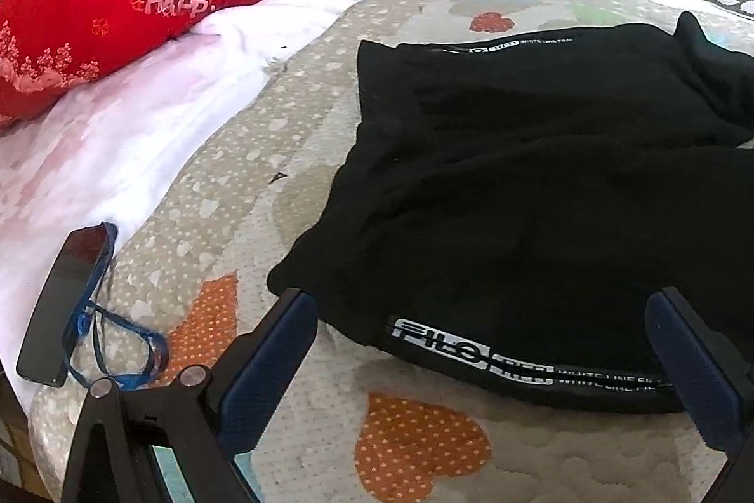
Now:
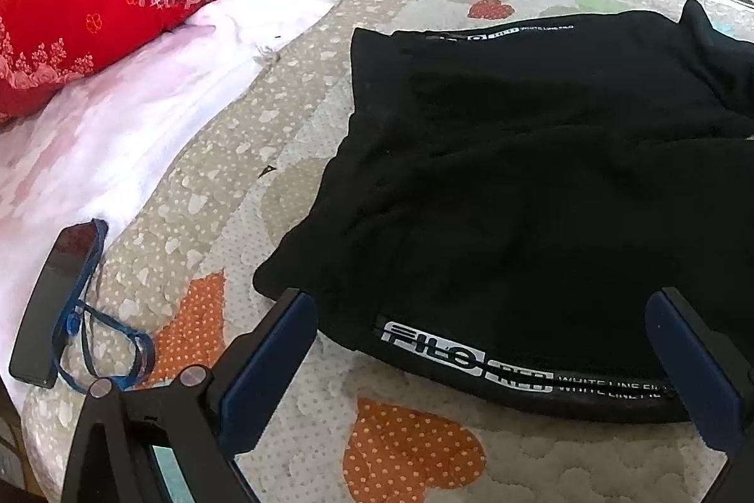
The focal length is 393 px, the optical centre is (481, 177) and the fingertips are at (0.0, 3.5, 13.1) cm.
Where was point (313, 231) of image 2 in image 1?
[324, 235]
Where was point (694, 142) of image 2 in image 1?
[691, 150]
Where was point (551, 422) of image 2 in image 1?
[553, 413]
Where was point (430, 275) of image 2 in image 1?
[438, 275]
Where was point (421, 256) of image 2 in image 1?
[430, 258]
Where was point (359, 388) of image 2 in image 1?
[371, 383]
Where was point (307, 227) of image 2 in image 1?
[318, 231]
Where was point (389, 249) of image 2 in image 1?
[399, 252]
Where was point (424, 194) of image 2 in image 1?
[432, 200]
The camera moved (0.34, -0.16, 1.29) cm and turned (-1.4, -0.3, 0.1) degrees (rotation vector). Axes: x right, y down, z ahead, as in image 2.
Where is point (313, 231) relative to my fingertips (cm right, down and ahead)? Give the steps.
Same point in image 1: (324, 235)
Lens distortion: too large to triangulate
Depth by eye ≈ 18.4 cm
Right of the camera ≈ -8.5 cm
Down from the camera ≈ 2.7 cm
Offset = (right, down, depth) - fingertips = (-8.5, 2.7, 18.4) - (0.0, 3.5, 13.1) = (-8.5, -0.8, 5.3) cm
Between the fingers? no
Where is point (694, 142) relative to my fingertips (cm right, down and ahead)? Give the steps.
Same point in image 1: (691, 150)
Lens distortion: too large to triangulate
Depth by eye ≈ 21.2 cm
Right of the camera ≈ 12.9 cm
Down from the camera ≈ -2.1 cm
Offset = (right, down, depth) - fingertips = (12.9, -2.1, 21.2) - (0.0, 3.5, 13.1) = (12.9, -5.6, 8.1) cm
Between the fingers? no
